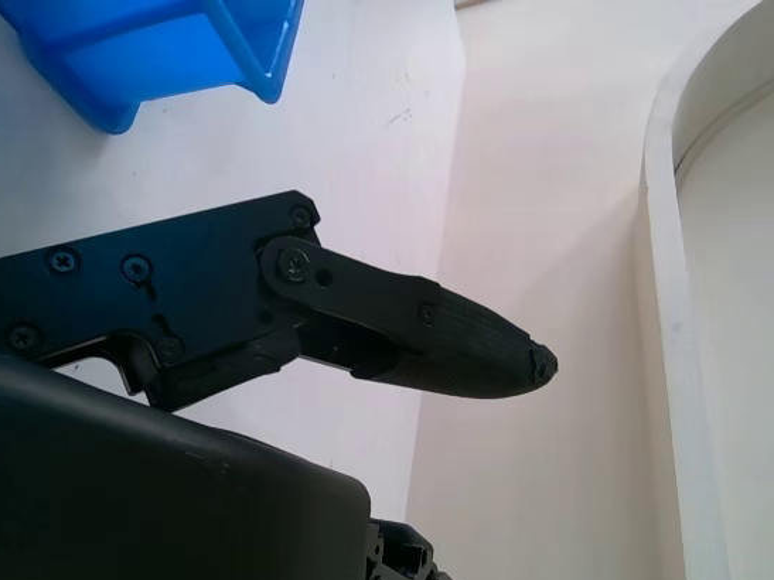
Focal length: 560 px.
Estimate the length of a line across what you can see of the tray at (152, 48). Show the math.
Physical span ≈ 8.2 cm
Edge pixels: (34, 67), (287, 67)
Span in pixels = 287 - 34 = 253 px
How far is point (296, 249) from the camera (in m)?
0.09
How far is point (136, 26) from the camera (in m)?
0.16
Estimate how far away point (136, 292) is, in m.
0.08
